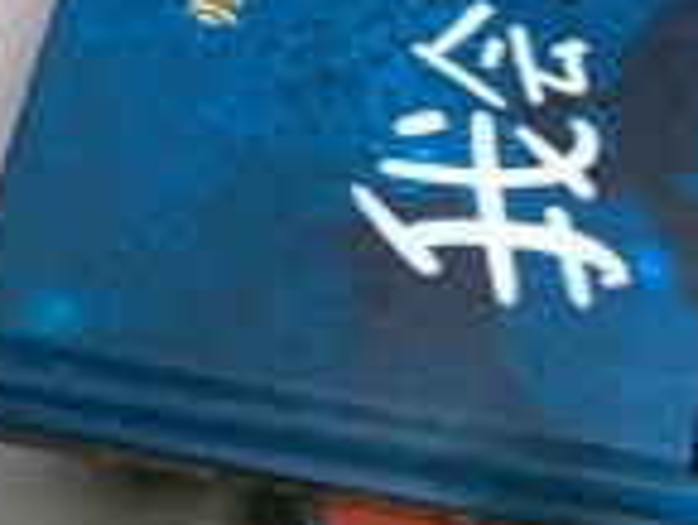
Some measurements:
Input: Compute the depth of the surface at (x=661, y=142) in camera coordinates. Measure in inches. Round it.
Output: 6 inches
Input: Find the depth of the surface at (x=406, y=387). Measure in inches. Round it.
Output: 5 inches
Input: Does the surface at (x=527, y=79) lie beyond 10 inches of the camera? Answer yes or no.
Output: no
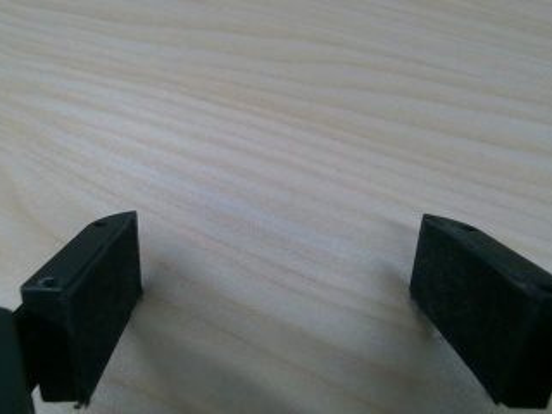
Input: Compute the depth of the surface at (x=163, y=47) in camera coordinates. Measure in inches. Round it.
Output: 6 inches
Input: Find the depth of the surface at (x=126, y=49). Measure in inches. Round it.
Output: 6 inches
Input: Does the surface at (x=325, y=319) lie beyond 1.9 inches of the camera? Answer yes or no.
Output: yes
